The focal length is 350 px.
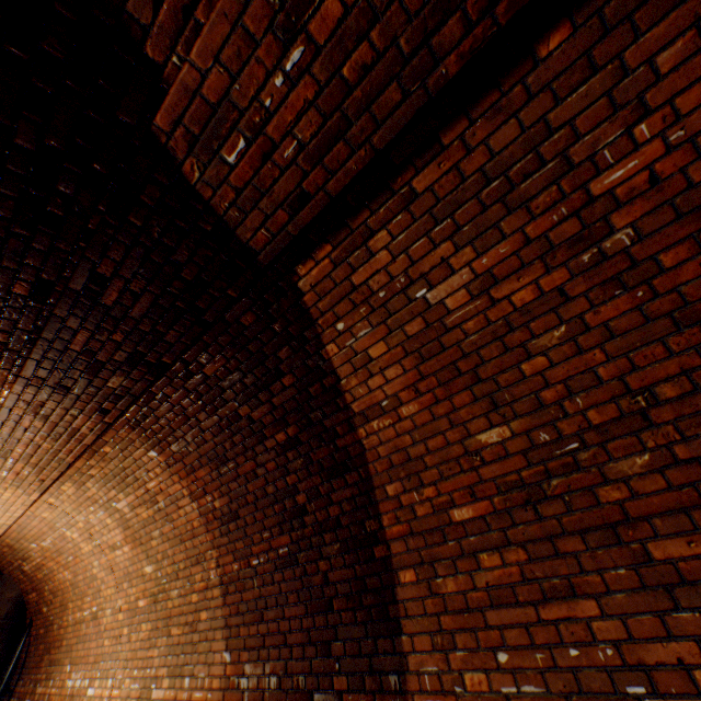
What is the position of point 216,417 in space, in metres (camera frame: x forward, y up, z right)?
(3.26, -0.63, -1.25)

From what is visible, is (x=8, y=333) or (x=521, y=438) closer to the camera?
(x=521, y=438)

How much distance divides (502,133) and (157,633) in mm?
6217

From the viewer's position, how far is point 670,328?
169cm

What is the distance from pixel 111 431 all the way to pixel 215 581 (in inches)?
77.9

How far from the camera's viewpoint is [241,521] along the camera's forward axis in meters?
3.56

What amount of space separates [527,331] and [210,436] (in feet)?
9.56

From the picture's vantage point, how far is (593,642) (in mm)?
1721

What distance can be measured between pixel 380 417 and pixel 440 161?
1.67m

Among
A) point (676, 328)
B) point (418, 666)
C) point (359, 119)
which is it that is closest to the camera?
point (359, 119)

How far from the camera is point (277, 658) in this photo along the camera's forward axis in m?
3.00

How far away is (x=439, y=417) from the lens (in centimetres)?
234

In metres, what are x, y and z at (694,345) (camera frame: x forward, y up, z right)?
(1.65, 0.02, 1.62)

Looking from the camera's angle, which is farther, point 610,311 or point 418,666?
point 418,666

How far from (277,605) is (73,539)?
181 inches

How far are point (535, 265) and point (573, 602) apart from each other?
1.77m

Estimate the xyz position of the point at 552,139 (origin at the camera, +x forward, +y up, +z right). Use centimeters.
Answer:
(163, 98, 94)

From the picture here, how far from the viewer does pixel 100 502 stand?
4789mm

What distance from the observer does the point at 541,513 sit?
78.7 inches

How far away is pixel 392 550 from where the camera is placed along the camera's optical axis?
2551mm

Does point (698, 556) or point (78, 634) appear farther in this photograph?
point (78, 634)

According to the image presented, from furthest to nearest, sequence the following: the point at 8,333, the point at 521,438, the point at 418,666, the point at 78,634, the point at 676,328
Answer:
1. the point at 78,634
2. the point at 8,333
3. the point at 418,666
4. the point at 521,438
5. the point at 676,328

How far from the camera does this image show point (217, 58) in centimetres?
139
